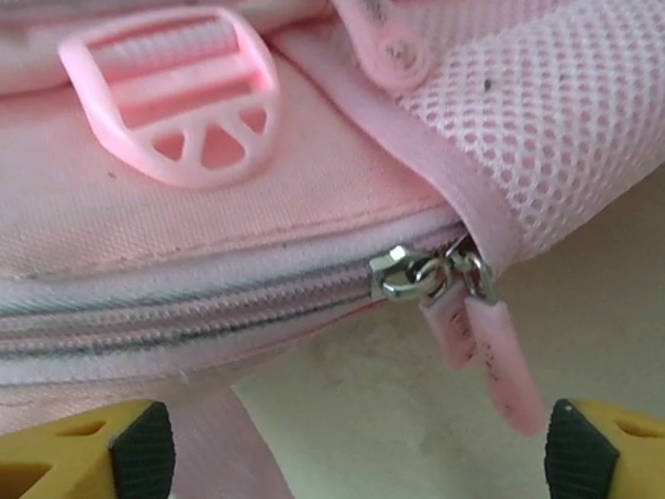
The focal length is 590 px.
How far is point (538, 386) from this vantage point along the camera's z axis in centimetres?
20.2

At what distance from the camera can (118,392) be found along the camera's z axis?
9.9cm

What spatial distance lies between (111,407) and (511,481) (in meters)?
0.149

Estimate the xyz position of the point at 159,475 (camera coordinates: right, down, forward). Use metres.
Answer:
(-0.026, 0.034, 0.094)

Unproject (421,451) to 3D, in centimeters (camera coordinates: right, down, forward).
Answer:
(3.2, 7.2, 21.5)

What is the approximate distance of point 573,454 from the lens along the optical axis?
0.085m

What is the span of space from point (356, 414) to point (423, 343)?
38 mm

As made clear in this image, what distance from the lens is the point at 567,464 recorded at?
0.285ft

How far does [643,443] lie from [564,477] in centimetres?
1.7

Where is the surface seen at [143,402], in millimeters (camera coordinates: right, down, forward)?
(-28, 23, 90)

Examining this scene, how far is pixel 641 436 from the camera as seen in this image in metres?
0.077

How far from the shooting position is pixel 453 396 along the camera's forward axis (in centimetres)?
21.6

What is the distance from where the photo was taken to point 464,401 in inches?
8.41

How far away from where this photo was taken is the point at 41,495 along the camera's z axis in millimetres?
67

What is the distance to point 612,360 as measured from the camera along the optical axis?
191 mm
